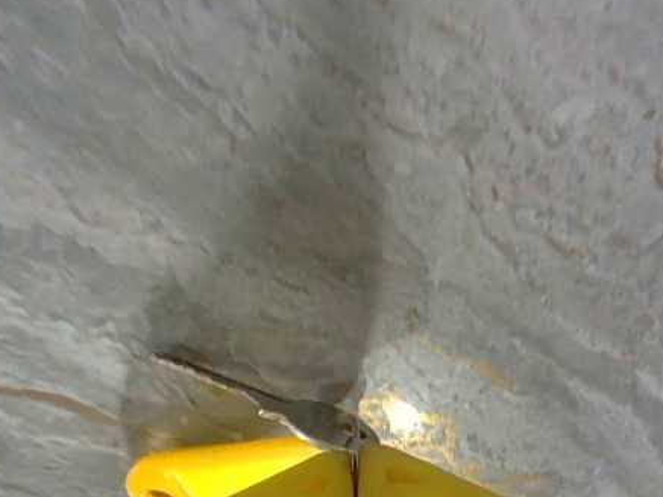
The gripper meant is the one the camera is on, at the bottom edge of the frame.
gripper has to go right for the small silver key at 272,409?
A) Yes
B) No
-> B) No
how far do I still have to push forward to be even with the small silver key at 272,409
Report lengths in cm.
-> 1.9 cm
